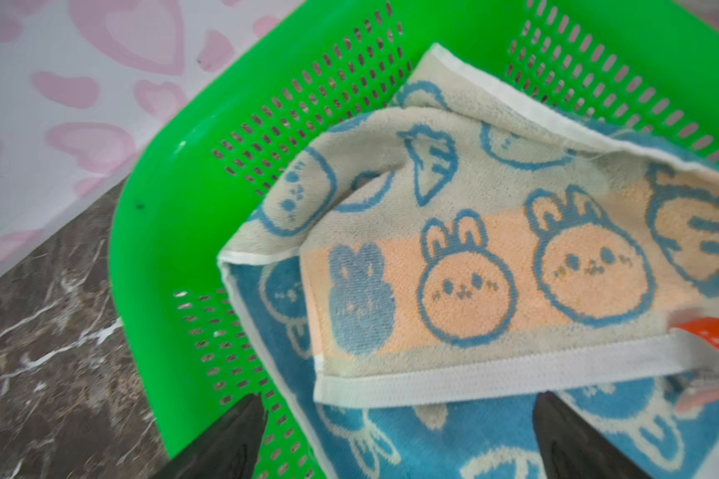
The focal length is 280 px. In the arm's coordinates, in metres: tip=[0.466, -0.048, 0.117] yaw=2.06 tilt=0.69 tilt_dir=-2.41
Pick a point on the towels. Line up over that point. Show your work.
Towels: pixel (474, 276)
Where the gripper would land: (411, 377)
Offset right in the picture ≈ 0.033 m
Offset up in the picture ≈ 0.047 m
Picture right, in the arm's axes = (cos(yaw), sin(yaw)) = (cos(2.06), sin(2.06)) = (-0.470, 0.883)
Picture up, in the arm's axes = (-sin(yaw), cos(yaw)) = (-0.883, -0.470)
Move = offset right · picture right + offset up · picture up = 0.033 · (-0.470, 0.883) + 0.047 · (-0.883, -0.470) = (-0.057, 0.007) m
New position = tip + move = (0.466, -0.048) + (-0.057, 0.007) = (0.409, -0.041) m
Length of the move = √((-0.057)² + 0.007²) = 0.057 m
Already lined up (within 0.02 m)? 0.057 ≥ 0.02, so no
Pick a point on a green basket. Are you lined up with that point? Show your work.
Green basket: pixel (142, 241)
Where the gripper would land: (411, 377)
Offset right in the picture ≈ -0.134 m
Offset up in the picture ≈ 0.065 m
Picture right, in the arm's axes = (cos(yaw), sin(yaw)) = (cos(2.06), sin(2.06)) = (-0.470, 0.883)
Picture up, in the arm's axes = (-sin(yaw), cos(yaw)) = (-0.883, -0.470)
Move = offset right · picture right + offset up · picture up = -0.134 · (-0.470, 0.883) + 0.065 · (-0.883, -0.470) = (0.006, -0.149) m
New position = tip + move = (0.466, -0.048) + (0.006, -0.149) = (0.472, -0.197) m
Length of the move = √(0.006² + (-0.149)²) = 0.149 m
Lined up (within 0.02 m)? 0.149 ≥ 0.02, so no
